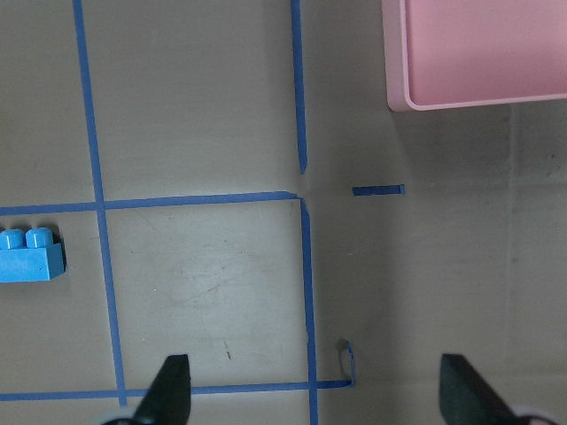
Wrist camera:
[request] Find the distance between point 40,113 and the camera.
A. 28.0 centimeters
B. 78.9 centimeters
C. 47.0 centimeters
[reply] C
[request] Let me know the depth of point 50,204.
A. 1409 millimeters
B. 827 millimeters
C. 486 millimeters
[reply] C
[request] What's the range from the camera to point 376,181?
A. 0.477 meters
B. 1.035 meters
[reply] A
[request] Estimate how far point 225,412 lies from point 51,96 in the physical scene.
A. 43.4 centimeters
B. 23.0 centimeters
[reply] A
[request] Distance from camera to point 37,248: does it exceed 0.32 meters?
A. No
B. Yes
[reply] B
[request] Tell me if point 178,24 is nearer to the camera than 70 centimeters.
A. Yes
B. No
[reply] A
